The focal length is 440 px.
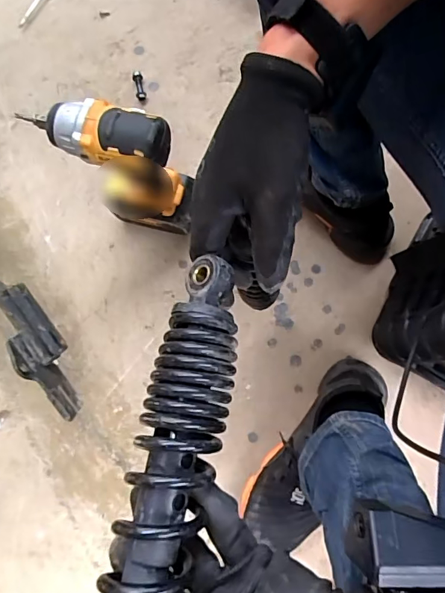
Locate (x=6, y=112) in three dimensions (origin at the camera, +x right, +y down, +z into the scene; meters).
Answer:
(-0.361, -0.309, 0.719)

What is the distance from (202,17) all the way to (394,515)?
79.0 centimetres

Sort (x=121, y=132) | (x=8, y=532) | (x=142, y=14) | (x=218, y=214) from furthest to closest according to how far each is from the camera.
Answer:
(x=142, y=14), (x=8, y=532), (x=121, y=132), (x=218, y=214)

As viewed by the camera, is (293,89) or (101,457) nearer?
(293,89)

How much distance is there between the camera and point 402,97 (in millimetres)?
347

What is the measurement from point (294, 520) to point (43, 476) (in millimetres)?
349

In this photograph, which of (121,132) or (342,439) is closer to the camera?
(121,132)

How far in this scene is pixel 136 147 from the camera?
16.74 inches

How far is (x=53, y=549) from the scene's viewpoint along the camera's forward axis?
641 millimetres

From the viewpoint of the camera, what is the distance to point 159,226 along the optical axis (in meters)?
0.670

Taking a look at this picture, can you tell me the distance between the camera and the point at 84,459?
655 millimetres

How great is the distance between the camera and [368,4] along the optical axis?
0.240 meters

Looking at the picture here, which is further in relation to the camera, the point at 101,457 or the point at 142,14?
the point at 142,14

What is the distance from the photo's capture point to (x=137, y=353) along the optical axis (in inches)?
26.49

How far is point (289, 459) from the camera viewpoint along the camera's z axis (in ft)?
1.816

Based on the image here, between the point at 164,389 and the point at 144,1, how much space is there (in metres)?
0.765

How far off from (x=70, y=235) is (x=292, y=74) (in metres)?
0.532

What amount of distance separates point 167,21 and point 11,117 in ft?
1.027

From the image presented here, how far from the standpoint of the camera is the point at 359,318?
25.70 inches

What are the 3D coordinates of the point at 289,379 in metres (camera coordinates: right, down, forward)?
(0.097, 0.117, 0.647)

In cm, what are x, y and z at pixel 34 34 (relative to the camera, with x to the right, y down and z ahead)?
(-33.4, -46.5, 74.7)

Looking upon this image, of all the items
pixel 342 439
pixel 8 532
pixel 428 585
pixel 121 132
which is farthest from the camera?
pixel 8 532

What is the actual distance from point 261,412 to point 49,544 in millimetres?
334
